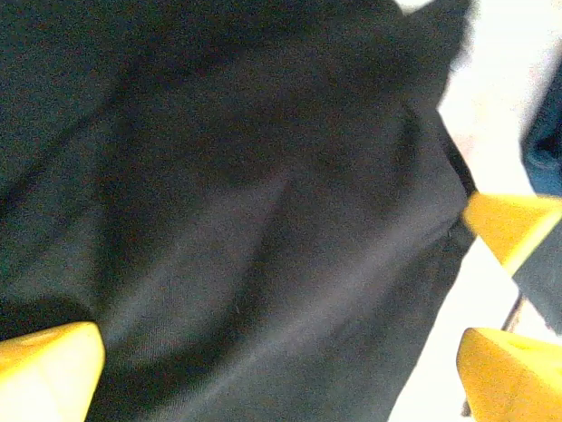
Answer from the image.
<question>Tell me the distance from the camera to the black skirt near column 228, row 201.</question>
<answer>11.3 cm</answer>
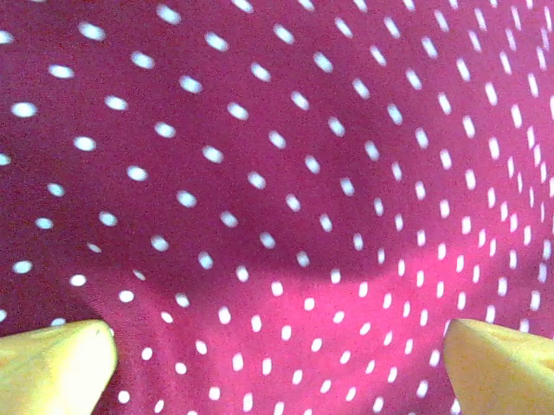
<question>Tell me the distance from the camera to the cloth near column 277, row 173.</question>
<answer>9.8 cm</answer>
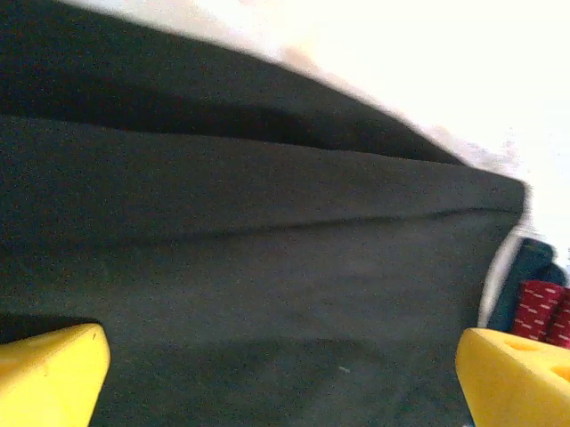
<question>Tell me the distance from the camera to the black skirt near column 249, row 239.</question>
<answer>13.8 cm</answer>
